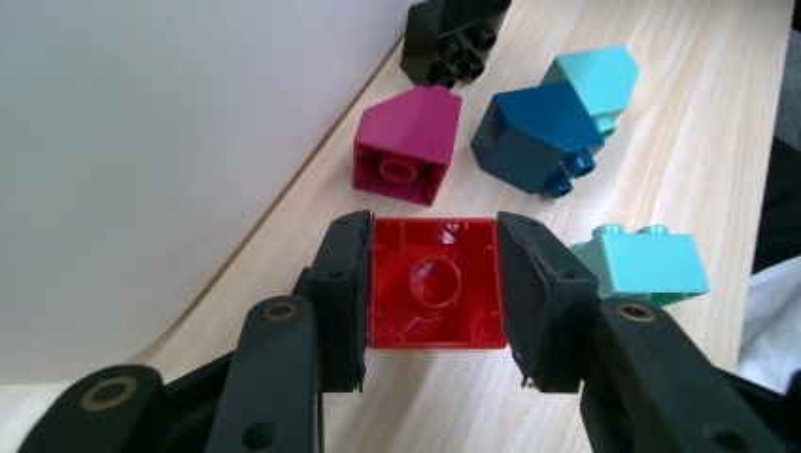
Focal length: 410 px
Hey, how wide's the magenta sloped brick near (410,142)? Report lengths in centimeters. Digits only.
3.2
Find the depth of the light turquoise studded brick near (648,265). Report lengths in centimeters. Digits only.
12.4
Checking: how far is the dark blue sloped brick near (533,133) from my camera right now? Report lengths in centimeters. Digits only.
14.0
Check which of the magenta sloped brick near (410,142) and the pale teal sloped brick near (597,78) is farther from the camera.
pale teal sloped brick
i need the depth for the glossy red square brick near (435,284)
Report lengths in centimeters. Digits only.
9.5
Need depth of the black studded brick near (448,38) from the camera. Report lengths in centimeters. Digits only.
15.7
